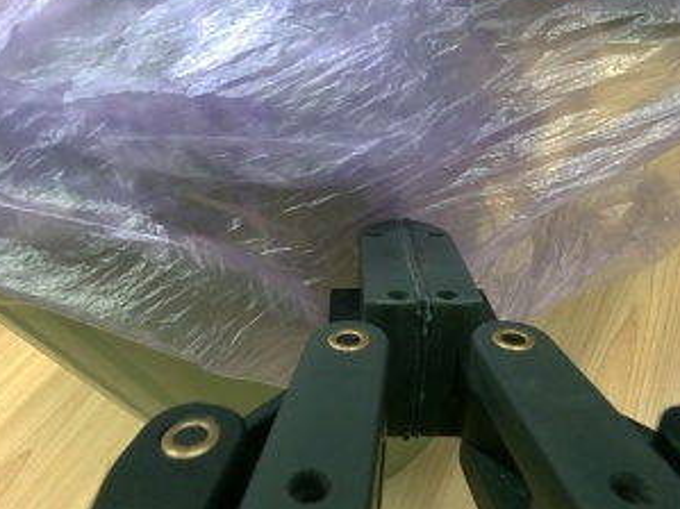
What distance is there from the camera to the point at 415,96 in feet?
0.41

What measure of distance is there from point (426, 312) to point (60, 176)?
0.09 metres

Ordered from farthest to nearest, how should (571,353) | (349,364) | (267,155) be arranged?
(571,353)
(267,155)
(349,364)

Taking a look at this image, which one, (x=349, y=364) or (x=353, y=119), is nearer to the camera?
(x=349, y=364)

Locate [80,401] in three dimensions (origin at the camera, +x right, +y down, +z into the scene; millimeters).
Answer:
(-169, 96, 328)

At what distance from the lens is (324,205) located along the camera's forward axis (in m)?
0.12

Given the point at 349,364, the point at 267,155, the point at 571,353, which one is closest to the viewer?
the point at 349,364

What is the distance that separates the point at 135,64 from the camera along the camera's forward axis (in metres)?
0.13

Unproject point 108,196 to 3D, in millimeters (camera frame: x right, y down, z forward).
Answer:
(-54, -13, 117)

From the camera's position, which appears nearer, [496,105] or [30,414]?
[496,105]

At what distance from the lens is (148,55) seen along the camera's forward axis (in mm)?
133

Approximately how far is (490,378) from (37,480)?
318 millimetres

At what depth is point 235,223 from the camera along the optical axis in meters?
0.12

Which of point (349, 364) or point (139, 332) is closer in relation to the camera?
point (349, 364)

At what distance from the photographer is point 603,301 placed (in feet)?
0.89

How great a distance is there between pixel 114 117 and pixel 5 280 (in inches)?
1.75

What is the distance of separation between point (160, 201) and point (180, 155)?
0.038ft

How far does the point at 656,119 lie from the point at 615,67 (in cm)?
1.8

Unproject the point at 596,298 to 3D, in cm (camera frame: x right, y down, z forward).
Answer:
(14.5, 2.5, 27.2)

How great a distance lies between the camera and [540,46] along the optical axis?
0.433 feet

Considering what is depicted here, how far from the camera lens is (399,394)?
88mm

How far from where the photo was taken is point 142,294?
0.380 feet
